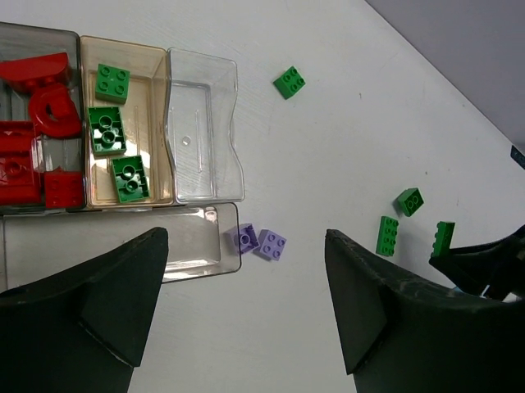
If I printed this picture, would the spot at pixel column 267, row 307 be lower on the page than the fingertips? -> Yes.
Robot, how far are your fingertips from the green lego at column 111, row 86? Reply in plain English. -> I estimate 27.8 cm.
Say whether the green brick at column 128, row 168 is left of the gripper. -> Yes.
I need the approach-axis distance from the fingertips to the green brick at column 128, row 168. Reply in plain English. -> Looks like 16.2 cm.
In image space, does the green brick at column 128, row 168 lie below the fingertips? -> No.
